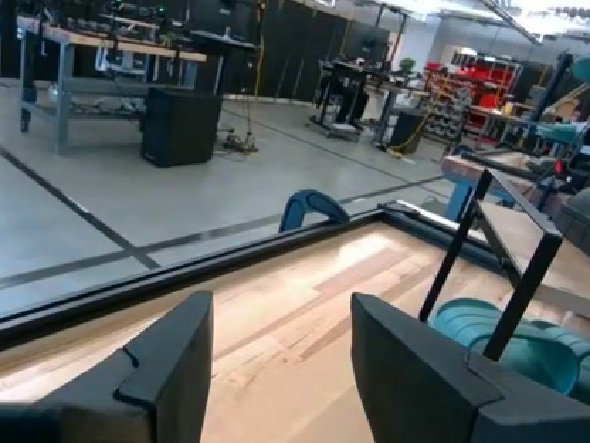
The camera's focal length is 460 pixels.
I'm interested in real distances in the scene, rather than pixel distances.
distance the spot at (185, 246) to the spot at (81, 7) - 7.2 ft
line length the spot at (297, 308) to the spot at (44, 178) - 9.1 ft
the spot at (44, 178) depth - 9.0 ft
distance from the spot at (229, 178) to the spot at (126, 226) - 4.5 ft
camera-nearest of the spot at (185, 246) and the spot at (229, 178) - the spot at (185, 246)
